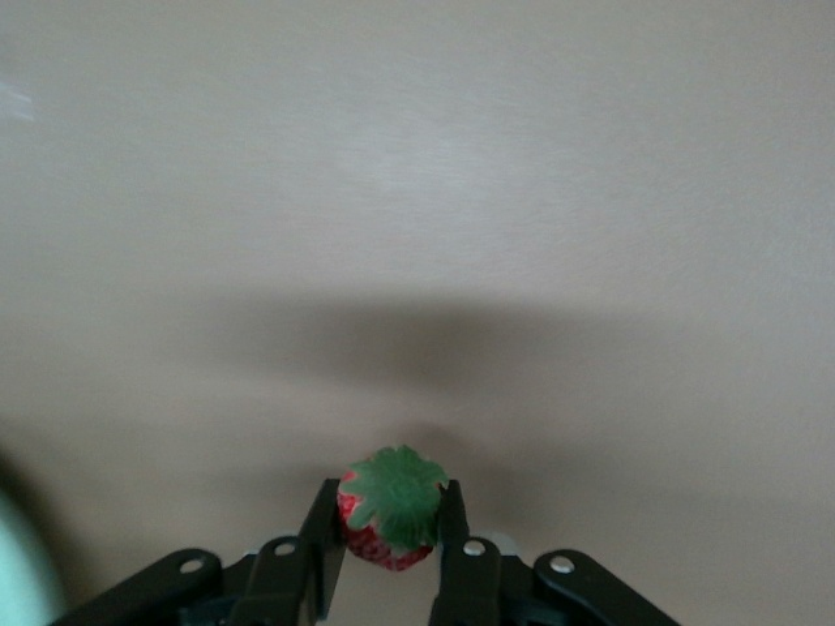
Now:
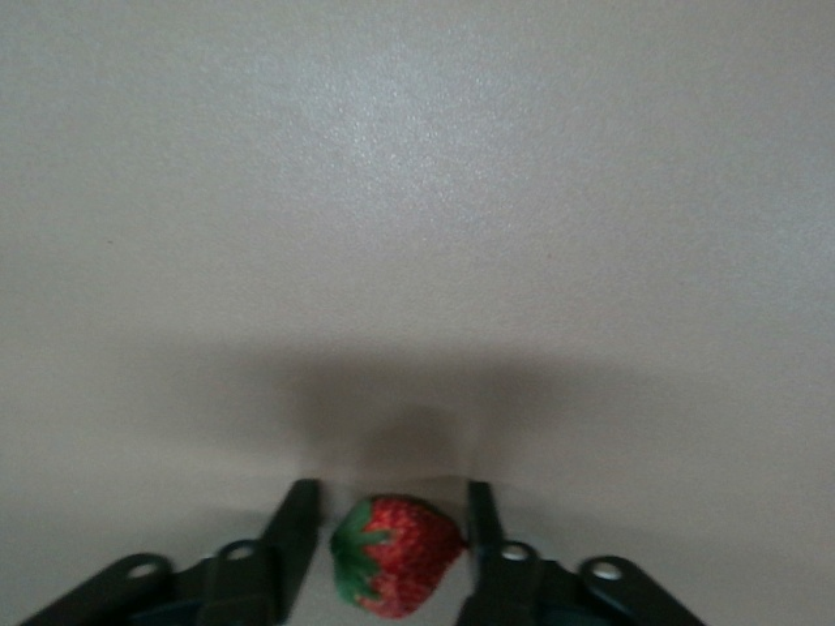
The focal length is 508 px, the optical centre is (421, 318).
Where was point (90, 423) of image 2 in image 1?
out of view
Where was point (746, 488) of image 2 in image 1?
out of view
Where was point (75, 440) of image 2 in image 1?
out of view
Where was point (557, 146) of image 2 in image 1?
out of view
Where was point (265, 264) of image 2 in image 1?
out of view
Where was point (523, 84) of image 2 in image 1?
[703, 606]
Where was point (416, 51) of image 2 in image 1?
hidden
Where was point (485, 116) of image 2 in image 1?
out of view
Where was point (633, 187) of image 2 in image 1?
out of view
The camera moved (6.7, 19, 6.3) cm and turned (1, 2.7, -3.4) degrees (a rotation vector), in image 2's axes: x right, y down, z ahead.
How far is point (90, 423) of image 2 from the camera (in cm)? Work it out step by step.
Same point in image 1: out of view, so can't triangulate
Estimated depth ~ 15.0 cm
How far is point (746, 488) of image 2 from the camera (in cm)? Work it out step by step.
Same point in image 1: out of view, so can't triangulate
Estimated depth ~ 15.4 cm
